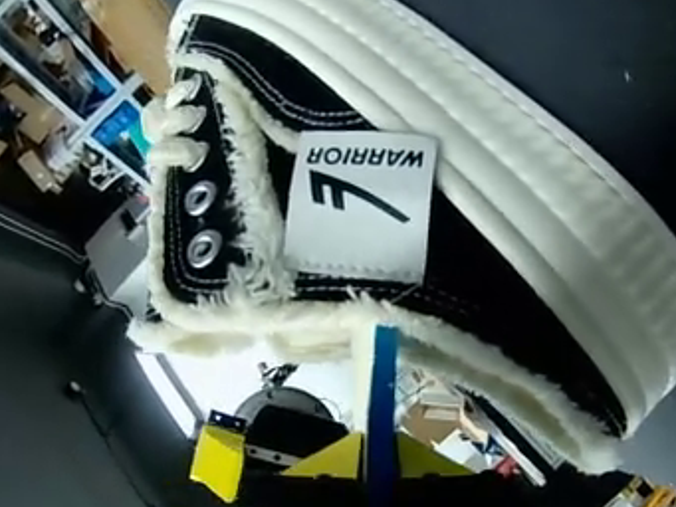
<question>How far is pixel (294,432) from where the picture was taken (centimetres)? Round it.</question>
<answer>Somewhere near 26 cm.</answer>
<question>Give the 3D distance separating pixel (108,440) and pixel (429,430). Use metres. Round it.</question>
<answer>Looks like 3.10 m.</answer>
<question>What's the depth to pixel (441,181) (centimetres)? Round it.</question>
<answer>Maybe 9 cm.</answer>
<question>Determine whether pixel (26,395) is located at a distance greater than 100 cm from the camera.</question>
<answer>yes</answer>
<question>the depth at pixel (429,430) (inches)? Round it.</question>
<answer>70 in from the camera.</answer>
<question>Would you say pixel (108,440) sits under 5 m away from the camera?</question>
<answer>yes</answer>
